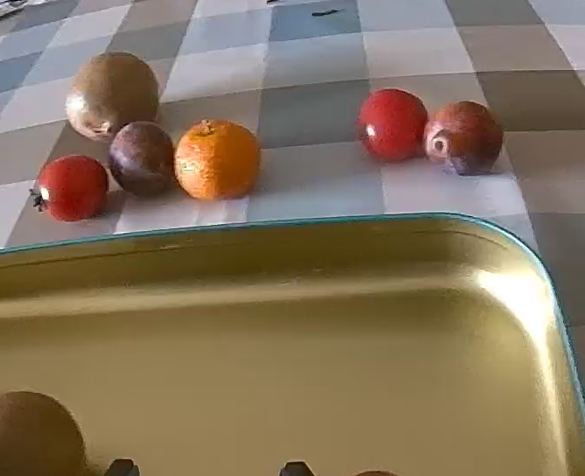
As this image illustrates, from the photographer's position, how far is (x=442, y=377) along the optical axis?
22.0cm

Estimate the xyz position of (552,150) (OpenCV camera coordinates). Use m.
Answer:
(0.130, -0.046, 0.308)

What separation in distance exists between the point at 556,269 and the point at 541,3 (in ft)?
0.89

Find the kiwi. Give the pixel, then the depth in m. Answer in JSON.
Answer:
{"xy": [27, 442], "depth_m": 0.176}

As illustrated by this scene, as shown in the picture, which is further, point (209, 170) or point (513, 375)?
point (209, 170)

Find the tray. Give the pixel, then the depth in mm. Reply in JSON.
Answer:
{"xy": [565, 354], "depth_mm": 188}

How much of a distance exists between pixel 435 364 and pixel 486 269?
41 mm

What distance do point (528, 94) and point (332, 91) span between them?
4.42 inches

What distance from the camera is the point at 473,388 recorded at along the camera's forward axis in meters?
0.22

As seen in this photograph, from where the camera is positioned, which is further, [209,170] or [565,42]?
[565,42]

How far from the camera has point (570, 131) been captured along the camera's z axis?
0.32 metres

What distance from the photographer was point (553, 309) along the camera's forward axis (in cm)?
19.6

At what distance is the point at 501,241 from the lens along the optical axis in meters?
0.23

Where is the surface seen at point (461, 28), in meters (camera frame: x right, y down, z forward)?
(0.115, -0.141, 0.414)

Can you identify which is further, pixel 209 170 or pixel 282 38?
pixel 282 38

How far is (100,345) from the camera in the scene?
25.1cm

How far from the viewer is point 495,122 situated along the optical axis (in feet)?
0.94

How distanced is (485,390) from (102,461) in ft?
0.45

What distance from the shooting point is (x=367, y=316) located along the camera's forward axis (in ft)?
0.80
